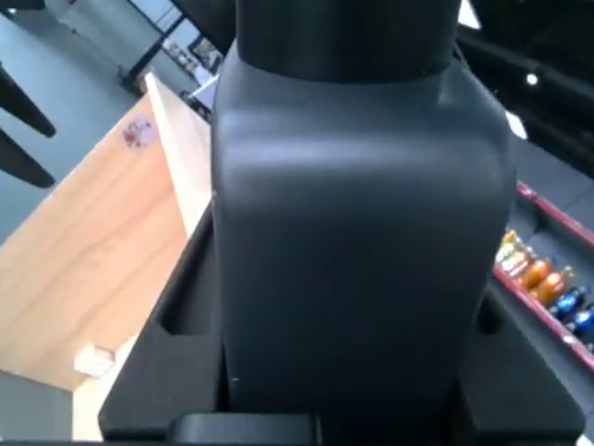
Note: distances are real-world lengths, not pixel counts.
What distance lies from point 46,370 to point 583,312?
2.35 metres

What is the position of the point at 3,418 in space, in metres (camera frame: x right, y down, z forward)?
(-0.809, 0.541, 1.228)

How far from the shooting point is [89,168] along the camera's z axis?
1.07m

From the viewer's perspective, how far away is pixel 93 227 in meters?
1.18

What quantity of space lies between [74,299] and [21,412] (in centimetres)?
35.7

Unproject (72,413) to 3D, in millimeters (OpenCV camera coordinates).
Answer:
(-696, 592, 1392)

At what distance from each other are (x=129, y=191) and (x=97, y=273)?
27.9 cm

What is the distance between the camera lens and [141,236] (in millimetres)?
1240

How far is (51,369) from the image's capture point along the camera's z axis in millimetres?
1400

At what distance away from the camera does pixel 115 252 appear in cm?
124.3

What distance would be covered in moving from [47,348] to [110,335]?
180 mm

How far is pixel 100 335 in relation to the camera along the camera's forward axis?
138.9 centimetres

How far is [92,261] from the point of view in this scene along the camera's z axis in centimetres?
123.4

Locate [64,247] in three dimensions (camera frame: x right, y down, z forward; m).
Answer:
(-0.617, 0.064, 1.185)

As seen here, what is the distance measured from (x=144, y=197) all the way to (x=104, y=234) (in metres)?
0.16

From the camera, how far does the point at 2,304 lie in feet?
4.00

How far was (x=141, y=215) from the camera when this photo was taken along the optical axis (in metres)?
1.20

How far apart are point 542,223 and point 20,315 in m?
2.65

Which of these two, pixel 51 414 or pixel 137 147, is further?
pixel 51 414
